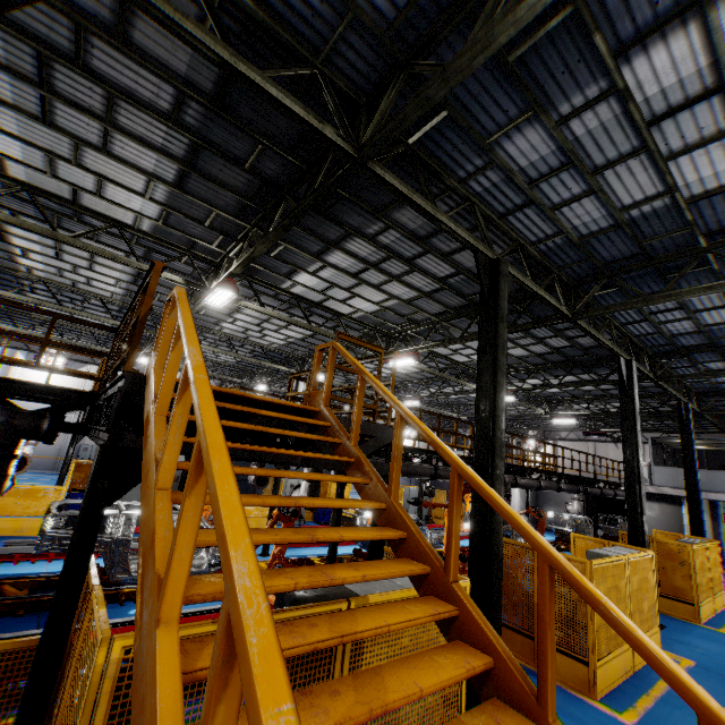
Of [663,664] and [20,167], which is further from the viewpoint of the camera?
[20,167]

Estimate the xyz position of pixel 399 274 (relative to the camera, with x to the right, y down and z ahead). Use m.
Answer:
(1.13, -2.70, 11.15)

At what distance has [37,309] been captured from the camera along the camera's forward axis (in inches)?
259

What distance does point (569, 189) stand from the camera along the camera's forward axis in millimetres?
7133

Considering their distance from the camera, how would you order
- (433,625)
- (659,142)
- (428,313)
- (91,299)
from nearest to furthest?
(433,625) < (659,142) < (428,313) < (91,299)

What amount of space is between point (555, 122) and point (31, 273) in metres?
18.7

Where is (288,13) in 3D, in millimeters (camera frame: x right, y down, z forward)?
(-988, -4655, 4828)

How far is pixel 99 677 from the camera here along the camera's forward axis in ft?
7.82

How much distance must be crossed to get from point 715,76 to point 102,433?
9.28 metres

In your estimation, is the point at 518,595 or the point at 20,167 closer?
the point at 518,595

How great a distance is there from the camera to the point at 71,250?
12.3 m

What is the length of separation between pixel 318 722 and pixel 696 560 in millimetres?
15868

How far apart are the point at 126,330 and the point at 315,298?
843 cm

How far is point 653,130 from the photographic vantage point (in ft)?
19.0

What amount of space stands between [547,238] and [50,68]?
10.1 m

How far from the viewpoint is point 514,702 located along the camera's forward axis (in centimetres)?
231

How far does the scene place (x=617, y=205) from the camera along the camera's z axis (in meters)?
7.38

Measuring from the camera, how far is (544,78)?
523cm

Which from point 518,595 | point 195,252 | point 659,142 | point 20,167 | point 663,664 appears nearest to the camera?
point 663,664

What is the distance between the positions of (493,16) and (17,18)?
675 centimetres

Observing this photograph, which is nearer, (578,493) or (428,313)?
(428,313)

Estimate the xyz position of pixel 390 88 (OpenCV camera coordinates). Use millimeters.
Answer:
(404, -3983, 5277)

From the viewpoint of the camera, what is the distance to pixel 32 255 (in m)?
13.0
